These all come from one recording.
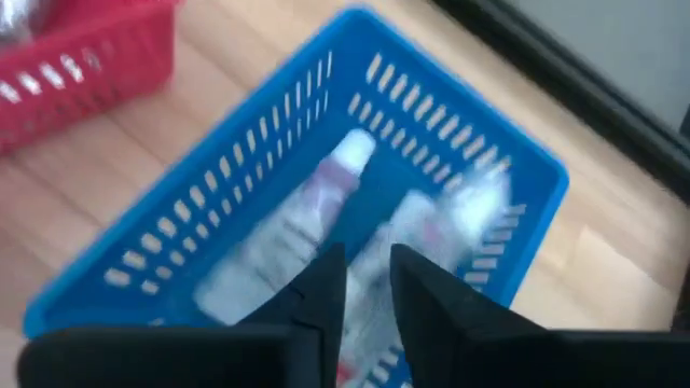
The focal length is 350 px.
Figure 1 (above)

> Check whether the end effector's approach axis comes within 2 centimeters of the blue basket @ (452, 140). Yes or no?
No.
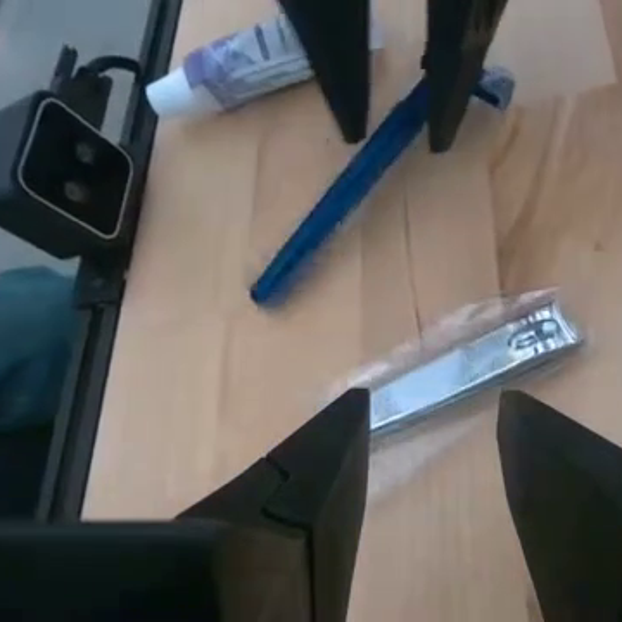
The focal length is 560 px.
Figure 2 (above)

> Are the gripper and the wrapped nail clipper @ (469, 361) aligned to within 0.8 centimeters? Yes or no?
No.
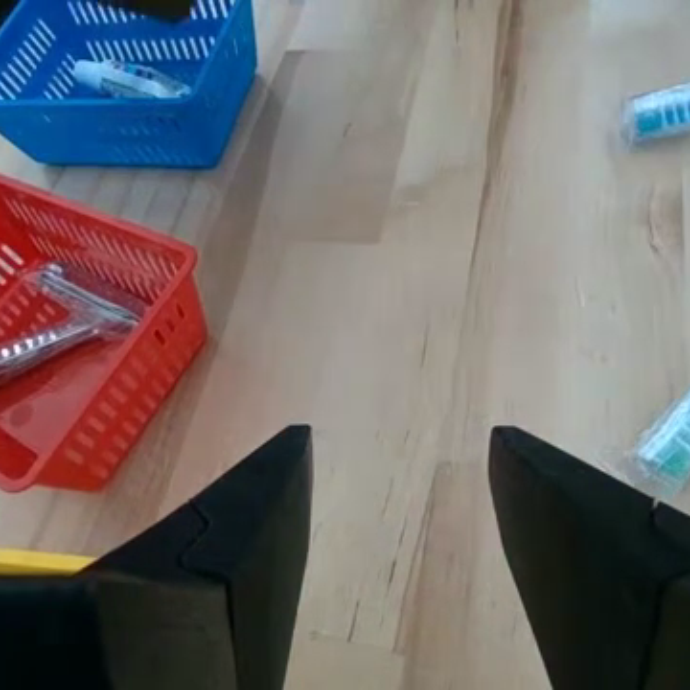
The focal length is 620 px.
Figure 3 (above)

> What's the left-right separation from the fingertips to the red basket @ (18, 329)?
Left: 18.3 centimeters.
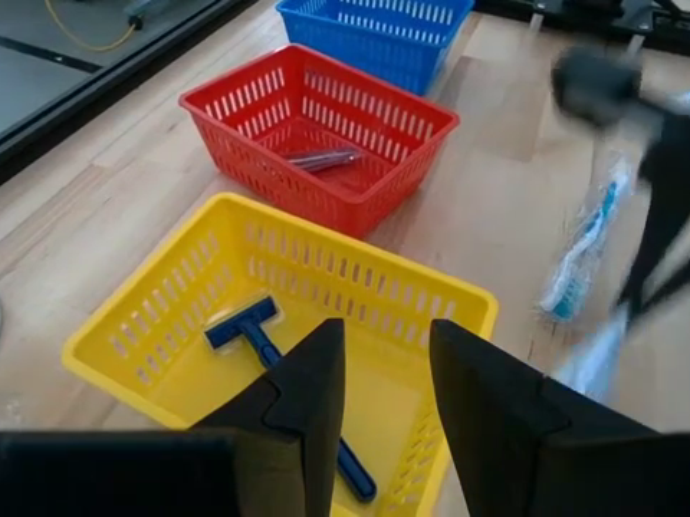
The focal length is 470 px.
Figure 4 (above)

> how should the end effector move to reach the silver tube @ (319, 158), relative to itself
Left: 3.1 centimeters; up: 1.1 centimeters; forward: 25.1 centimeters.
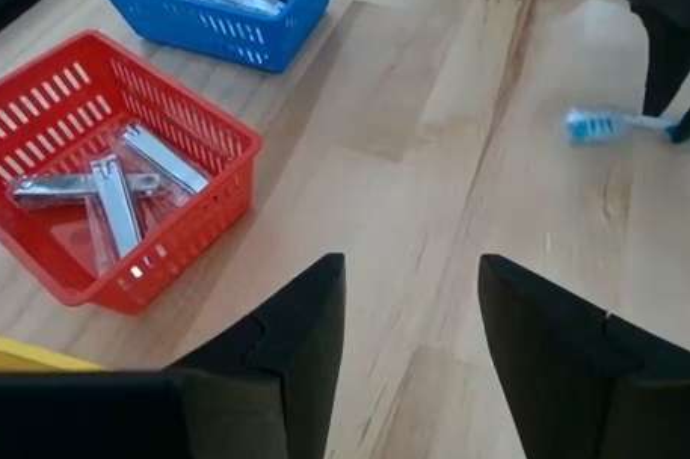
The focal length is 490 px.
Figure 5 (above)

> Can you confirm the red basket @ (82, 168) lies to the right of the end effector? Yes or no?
No.
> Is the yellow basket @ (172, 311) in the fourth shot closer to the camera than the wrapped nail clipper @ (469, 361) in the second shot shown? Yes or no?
No.
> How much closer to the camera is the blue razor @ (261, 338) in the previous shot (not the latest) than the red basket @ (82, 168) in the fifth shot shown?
6.1 centimeters.
